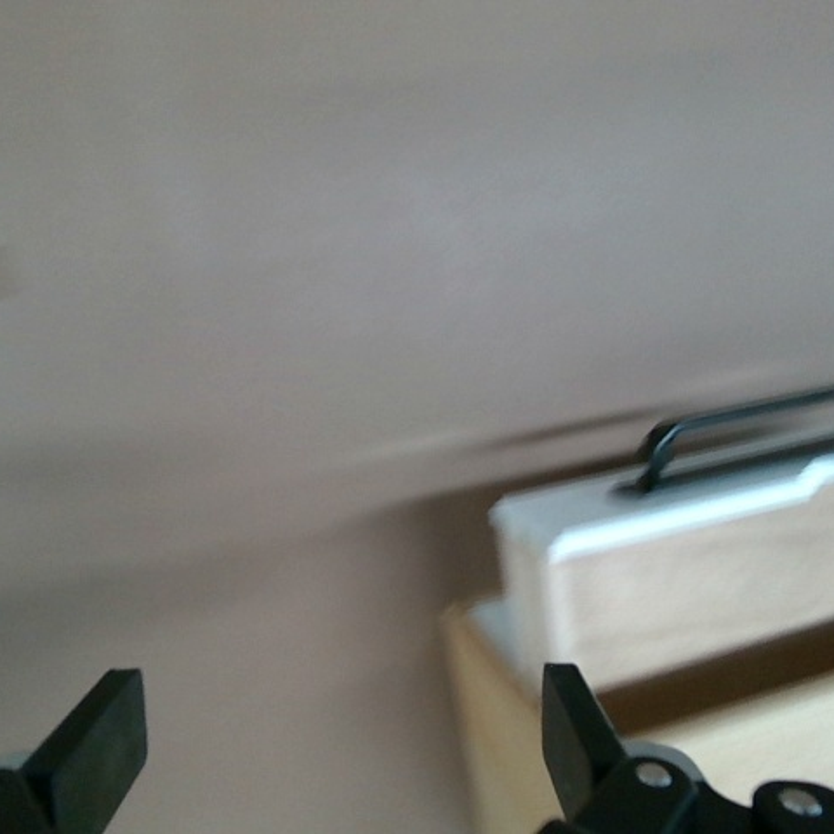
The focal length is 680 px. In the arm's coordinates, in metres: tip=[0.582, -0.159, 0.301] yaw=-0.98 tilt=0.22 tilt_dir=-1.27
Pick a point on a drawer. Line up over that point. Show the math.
Drawer: at (732, 563)
Where the gripper would land: (281, 450)
Gap right in the picture ≈ 0.258 m
Gap up in the picture ≈ -0.060 m
Picture right, in the arm's axes = (cos(yaw), sin(yaw)) = (cos(-0.98), sin(-0.98)) = (0.557, -0.830)
Picture up, in the arm's axes = (-sin(yaw), cos(yaw)) = (0.830, 0.557)
Move = gap right × picture right + gap up × picture up = 0.258 × (0.557, -0.830) + (-0.060) × (0.830, 0.557) = (0.094, -0.248) m
New position = tip + move = (0.582, -0.159) + (0.094, -0.248) = (0.676, -0.407) m
Distance to move = √(0.094² + (-0.248)²) = 0.265 m
Lined up already (within 0.02 m)? 0.265 ≥ 0.02, so no
